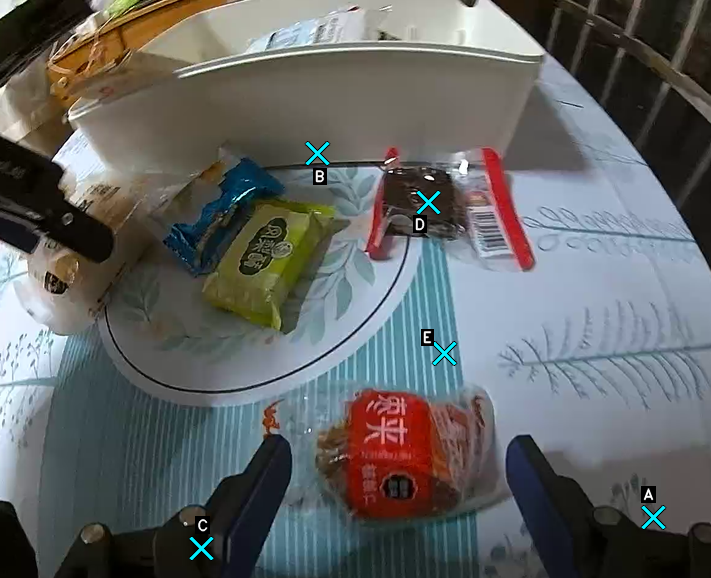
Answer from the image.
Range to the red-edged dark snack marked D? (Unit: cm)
Roughly 19.9 cm
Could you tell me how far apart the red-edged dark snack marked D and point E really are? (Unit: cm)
Roughly 8.4 cm
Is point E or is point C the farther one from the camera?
Point E
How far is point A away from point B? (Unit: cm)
Roughly 28.0 cm
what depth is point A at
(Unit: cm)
Roughly 10.7 cm
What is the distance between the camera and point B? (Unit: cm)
Roughly 23.5 cm
